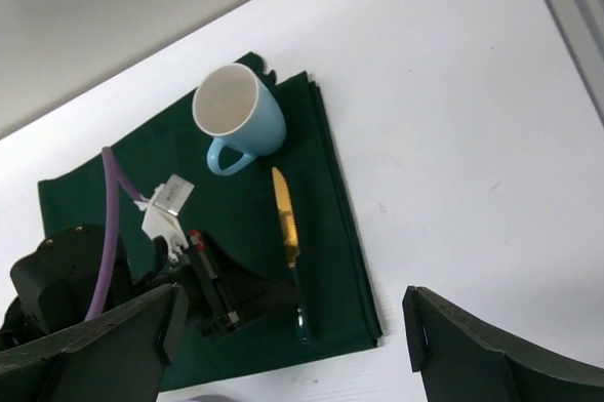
The light blue mug at 236,110 is located 37 cm from the end effector's fingertips.
